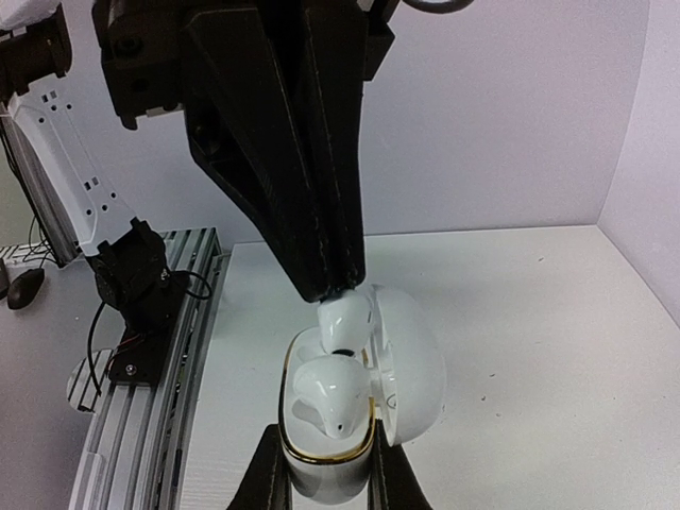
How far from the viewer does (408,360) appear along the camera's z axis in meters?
0.079

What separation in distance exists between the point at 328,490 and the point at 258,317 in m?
0.417

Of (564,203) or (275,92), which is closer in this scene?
(275,92)

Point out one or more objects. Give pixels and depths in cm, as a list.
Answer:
- open white charging case (409,367): 7.8 cm
- tabletop (531,308): 45.8 cm

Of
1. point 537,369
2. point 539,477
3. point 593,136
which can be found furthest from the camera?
point 593,136

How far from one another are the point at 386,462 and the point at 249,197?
0.081 metres

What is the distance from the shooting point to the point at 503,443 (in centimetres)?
31.6

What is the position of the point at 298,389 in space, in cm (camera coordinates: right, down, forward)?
(-0.8, 3.1, 8.1)

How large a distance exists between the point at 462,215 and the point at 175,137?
1.575ft

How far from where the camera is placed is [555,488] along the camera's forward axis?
0.266 m

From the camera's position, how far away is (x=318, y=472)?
6.9cm

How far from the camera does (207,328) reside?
46.2 centimetres

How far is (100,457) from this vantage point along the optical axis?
300mm

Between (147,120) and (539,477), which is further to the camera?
(147,120)

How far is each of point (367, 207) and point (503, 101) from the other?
0.896 ft

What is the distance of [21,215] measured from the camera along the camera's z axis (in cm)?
60.6

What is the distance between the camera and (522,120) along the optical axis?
1.604ft

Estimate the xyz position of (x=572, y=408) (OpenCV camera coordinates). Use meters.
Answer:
(0.274, 0.175, 0.332)
